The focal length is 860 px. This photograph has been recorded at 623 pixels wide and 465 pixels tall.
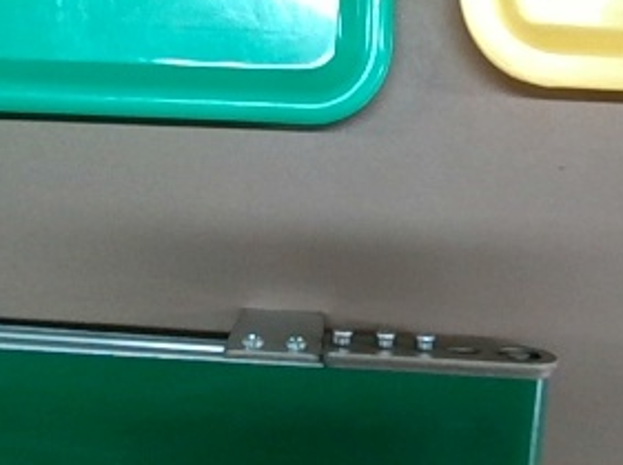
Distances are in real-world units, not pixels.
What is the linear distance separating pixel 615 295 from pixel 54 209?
235 mm

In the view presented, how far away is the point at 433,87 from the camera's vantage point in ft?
1.13

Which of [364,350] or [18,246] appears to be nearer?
[364,350]

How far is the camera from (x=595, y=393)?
35.8cm

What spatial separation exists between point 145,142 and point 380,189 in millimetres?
97

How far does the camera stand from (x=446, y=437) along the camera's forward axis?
0.29 m

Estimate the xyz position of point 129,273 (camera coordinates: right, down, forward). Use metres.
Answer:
(-0.074, 0.017, 0.363)

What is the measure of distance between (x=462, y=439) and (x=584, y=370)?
9.1 centimetres

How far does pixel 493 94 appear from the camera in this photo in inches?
13.51

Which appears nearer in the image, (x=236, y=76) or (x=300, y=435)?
(x=300, y=435)

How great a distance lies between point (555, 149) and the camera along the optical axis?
0.34m

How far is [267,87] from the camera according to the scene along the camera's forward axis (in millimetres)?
336

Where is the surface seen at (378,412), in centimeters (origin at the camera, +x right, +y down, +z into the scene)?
(2.3, 6.2, 29.3)

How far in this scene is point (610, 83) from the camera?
12.43 inches

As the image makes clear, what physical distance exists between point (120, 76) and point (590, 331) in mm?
218

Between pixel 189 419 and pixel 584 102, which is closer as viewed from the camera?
pixel 189 419

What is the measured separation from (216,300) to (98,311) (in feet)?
0.16

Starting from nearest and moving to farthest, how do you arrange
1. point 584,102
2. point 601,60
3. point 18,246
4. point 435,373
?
point 435,373 → point 601,60 → point 584,102 → point 18,246

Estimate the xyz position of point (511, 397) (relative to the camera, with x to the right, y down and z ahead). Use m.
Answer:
(0.069, 0.057, 0.291)

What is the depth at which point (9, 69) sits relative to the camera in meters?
0.34

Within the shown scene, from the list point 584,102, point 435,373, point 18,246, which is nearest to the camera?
point 435,373

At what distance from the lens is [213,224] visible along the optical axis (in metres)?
0.36

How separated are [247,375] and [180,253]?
84 millimetres
